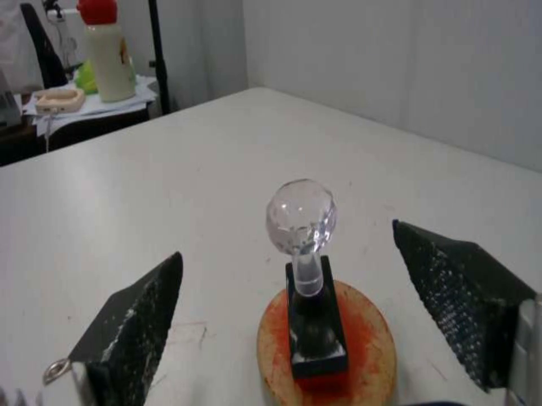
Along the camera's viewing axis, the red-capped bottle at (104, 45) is 69.2 centimeters out.
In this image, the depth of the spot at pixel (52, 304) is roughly 20.0 centimeters.
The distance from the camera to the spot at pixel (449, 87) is 30.7 centimeters.
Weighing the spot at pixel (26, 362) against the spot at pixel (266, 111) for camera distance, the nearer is the spot at pixel (26, 362).
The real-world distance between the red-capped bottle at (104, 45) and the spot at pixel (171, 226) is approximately 63.3 centimeters.
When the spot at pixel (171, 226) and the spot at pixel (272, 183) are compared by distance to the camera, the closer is the spot at pixel (171, 226).
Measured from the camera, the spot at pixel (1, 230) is 26.8 centimeters away.
